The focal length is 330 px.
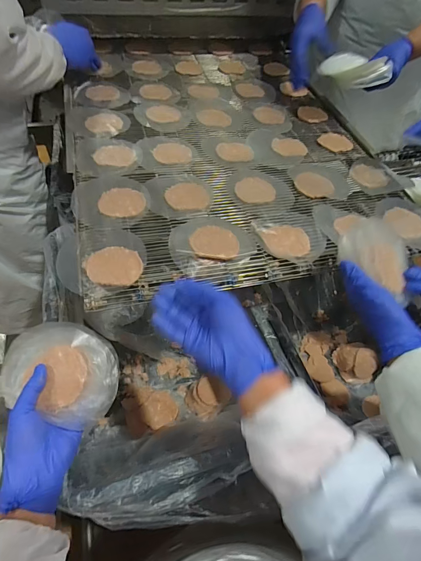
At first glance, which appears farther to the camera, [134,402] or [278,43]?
[278,43]

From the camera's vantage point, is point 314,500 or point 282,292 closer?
point 314,500

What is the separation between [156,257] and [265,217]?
0.659 ft

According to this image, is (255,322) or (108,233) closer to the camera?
(108,233)

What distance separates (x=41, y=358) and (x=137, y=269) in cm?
16.0

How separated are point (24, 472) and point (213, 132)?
65.1 cm

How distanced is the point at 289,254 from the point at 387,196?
0.894 ft

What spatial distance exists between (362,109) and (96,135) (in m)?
0.790

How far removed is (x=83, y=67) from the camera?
0.731 metres

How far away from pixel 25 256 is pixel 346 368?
84.0 centimetres

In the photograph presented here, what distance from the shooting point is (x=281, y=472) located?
297mm

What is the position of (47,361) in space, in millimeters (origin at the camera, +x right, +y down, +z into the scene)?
(-196, 97, 391)

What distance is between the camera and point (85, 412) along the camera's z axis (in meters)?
0.378

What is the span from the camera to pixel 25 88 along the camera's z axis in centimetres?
58.2

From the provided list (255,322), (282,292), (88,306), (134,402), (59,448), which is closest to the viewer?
(59,448)

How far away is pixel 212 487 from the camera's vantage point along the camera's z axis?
0.443 meters

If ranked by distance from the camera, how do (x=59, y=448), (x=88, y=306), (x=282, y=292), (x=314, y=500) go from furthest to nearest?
1. (x=282, y=292)
2. (x=88, y=306)
3. (x=59, y=448)
4. (x=314, y=500)

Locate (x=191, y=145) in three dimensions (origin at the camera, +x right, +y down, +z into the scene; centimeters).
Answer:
(-3.7, -26.6, 64.0)

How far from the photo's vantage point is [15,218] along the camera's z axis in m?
0.763

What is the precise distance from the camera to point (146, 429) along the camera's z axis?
0.644 meters

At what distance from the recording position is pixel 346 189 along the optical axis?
0.607m

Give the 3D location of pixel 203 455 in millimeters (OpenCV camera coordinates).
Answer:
(-9, 222, 415)

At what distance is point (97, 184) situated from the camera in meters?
0.555
